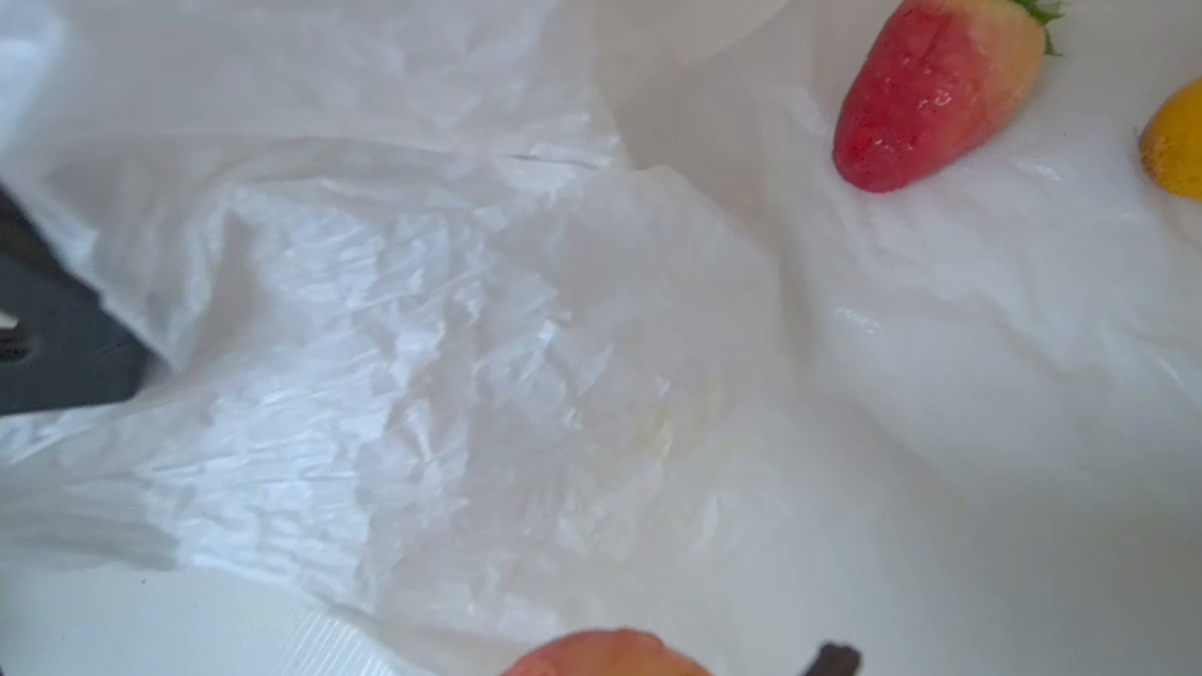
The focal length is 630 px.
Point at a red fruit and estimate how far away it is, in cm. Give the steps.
Location: (949, 74)
Edge pixels: (878, 36), (1017, 109)
Apparent span = sqrt((1017 - 878)^2 + (109 - 36)^2) = 157 px
Physical span: about 5.1 cm
Distance = focal length * physical span / apparent span = 630 * 5.1 / 157 = 20.5 cm
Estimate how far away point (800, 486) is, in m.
0.22
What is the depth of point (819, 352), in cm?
23.5
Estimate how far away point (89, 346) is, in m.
0.10
